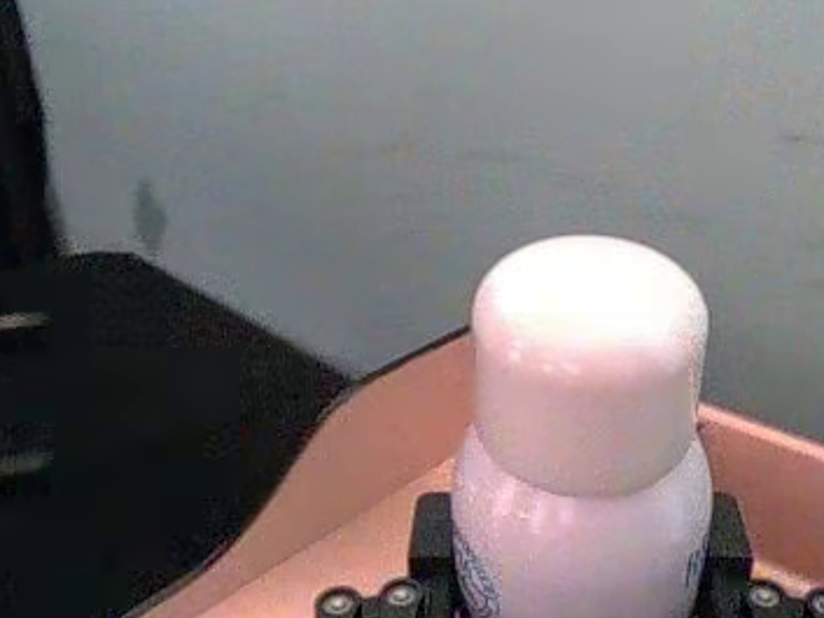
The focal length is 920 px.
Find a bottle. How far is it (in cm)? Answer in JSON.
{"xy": [582, 474], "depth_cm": 12.3}
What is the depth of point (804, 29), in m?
0.351
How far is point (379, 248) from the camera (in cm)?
58.3
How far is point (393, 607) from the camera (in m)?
0.134
